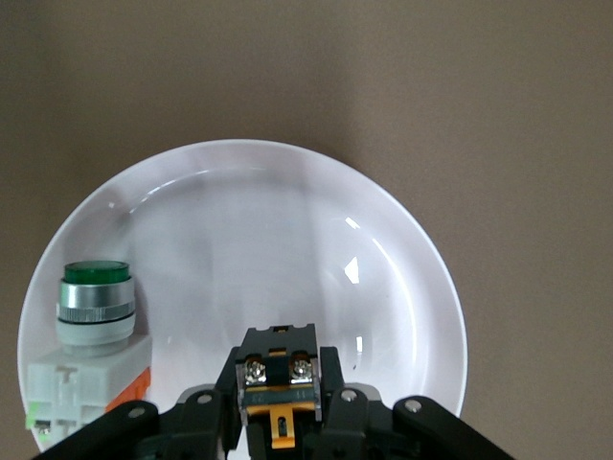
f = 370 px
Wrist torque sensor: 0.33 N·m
> Say how far the tiny black oblong orange switch seen at column 279, row 391 is from the silvery green-capped button seen at column 94, row 302. Report lengths in inches. Number only.
3.1
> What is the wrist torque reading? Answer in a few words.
0.33 N·m
> Distance from camera to the surface at column 374, row 281: does it exceed 13 in?
no
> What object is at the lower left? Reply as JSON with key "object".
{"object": "push button with a green cap"}
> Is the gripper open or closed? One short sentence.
The gripper is closed around a small black and orange part.
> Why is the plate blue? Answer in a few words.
The plate is white, not blue.
